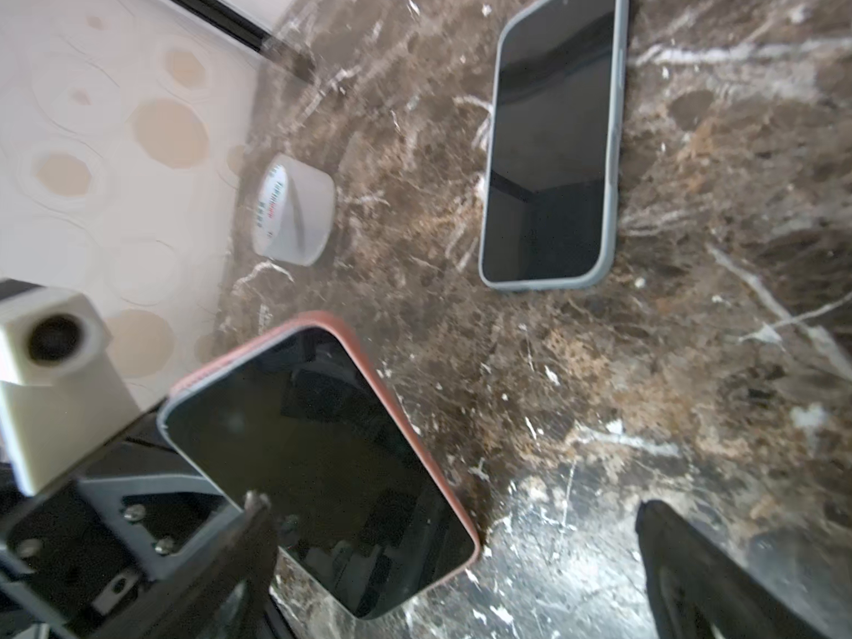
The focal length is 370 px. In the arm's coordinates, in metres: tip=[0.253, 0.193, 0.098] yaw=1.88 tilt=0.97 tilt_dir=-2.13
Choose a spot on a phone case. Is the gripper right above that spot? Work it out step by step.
Phone case: pixel (574, 282)
Where the gripper would land: (603, 475)
Gap right in the picture ≈ -0.003 m
Gap up in the picture ≈ 0.079 m
Picture right, in the arm's axes = (cos(yaw), sin(yaw)) = (cos(1.88), sin(1.88)) = (-0.304, 0.953)
Picture up, in the arm's axes = (-sin(yaw), cos(yaw)) = (-0.953, -0.304)
Move = gap right × picture right + gap up × picture up = -0.003 × (-0.304, 0.953) + 0.079 × (-0.953, -0.304) = (-0.074, -0.027) m
New position = tip + move = (0.253, 0.193) + (-0.074, -0.027) = (0.179, 0.166) m
Distance to move = √((-0.074)² + (-0.027)²) = 0.079 m
Lined up (within 0.02 m)? 0.079 ≥ 0.02, so no
